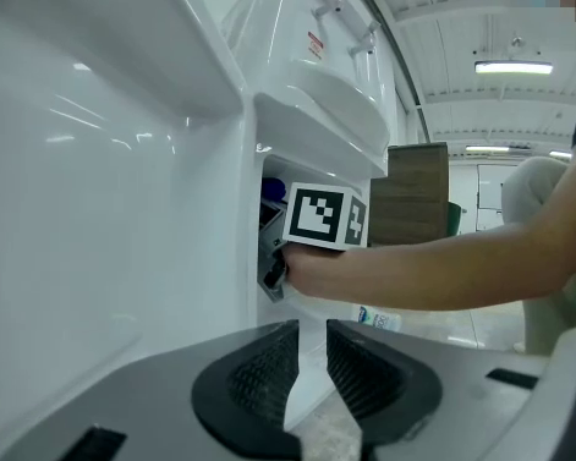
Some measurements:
Input: In terms of depth, which comes first from the camera: the surface at (x=404, y=71) or the surface at (x=296, y=210)?
Output: the surface at (x=296, y=210)
Input: How far does the camera sit from the surface at (x=217, y=239) (centimeters)?
Output: around 12.2 cm
Input: Give me the depth of the surface at (x=184, y=102). I need it in centimeters.
Output: around 8.8 cm
Input: Find the depth of the surface at (x=285, y=106). I need it in centimeters.
Output: around 14.7 cm
Input: Say whether the surface at (x=284, y=285) sits closer to the lens than the surface at (x=261, y=165) does.
Output: no
Input: distance the surface at (x=404, y=71) and the surface at (x=284, y=285)
I need it in centimeters.
Output: around 323.3 cm
